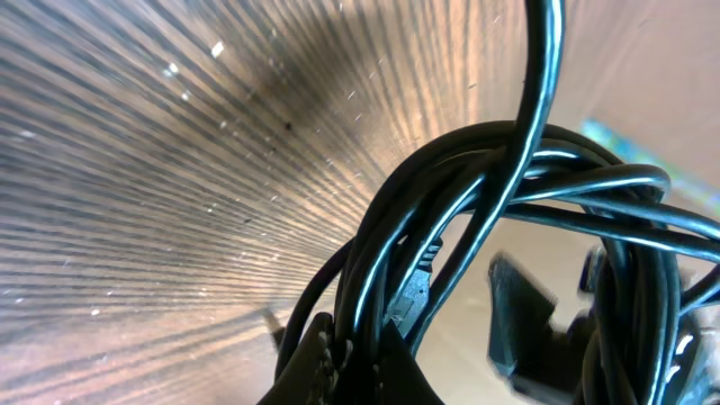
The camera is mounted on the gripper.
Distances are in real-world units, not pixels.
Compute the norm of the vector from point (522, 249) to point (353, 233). 782 mm
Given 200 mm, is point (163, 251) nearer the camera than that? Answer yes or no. yes
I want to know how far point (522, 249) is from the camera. 879 mm
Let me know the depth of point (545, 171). 91 mm
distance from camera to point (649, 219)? 96 mm
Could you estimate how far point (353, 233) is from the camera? 209 mm
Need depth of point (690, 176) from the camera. 772 mm
